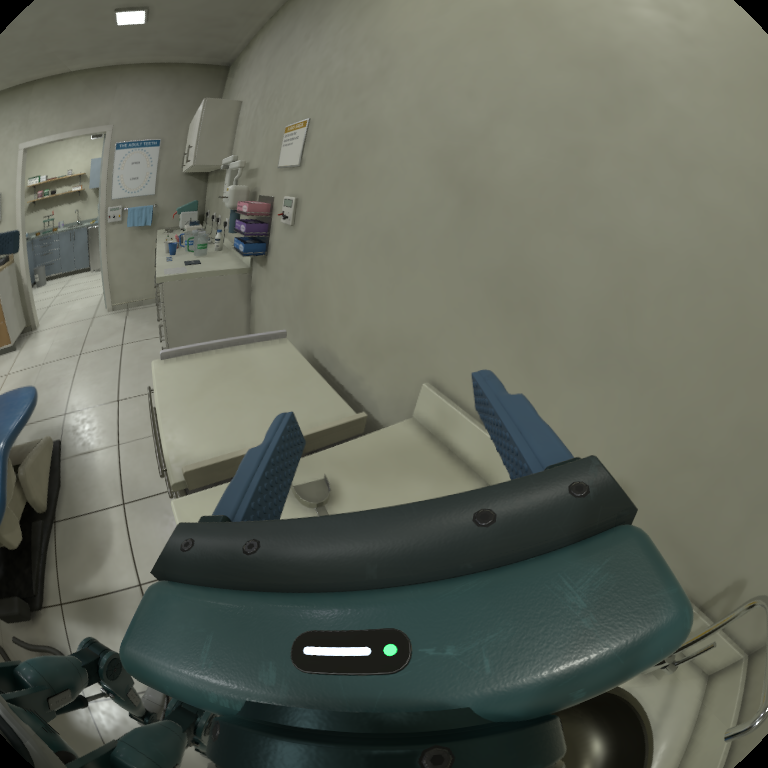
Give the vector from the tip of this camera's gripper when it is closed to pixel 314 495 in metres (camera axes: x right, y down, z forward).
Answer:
(-0.125, 0.187, 0.376)

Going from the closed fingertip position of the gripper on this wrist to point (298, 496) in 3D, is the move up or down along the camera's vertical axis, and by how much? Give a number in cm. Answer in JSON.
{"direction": "down", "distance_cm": 18.2}

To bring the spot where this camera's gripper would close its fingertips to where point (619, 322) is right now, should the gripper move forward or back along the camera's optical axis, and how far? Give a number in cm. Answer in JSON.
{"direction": "forward", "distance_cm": 23.5}

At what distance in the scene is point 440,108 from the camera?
1.675 feet

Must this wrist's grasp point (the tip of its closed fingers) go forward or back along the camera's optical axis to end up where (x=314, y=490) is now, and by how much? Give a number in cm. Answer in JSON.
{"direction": "forward", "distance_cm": 38.5}

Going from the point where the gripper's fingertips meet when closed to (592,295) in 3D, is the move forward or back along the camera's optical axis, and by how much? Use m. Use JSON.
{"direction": "forward", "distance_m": 0.261}

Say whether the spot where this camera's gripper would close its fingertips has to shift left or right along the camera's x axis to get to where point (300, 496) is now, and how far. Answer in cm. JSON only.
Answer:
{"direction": "left", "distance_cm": 14.8}

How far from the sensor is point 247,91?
1418mm

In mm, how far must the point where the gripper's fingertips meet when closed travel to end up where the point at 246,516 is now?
83

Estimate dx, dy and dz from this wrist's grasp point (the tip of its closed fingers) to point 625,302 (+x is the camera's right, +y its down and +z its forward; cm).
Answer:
(37.3, -13.9, 22.0)

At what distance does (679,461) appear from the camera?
0.331 m

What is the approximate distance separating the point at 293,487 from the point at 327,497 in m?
0.063

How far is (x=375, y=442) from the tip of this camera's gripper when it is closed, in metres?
0.543

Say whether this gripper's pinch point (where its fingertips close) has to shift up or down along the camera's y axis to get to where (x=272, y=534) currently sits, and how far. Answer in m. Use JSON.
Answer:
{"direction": "down", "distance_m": 0.021}

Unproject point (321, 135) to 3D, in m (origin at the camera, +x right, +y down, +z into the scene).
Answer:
(-0.225, -0.895, 0.864)

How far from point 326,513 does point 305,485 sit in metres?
0.071

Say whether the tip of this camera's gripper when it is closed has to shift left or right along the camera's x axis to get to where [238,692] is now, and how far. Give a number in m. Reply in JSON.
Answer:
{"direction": "left", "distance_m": 0.023}

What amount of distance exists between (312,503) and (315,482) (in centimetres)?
5.9

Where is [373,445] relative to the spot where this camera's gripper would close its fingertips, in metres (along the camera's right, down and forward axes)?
(-0.023, 0.121, 0.521)

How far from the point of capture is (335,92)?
753 mm
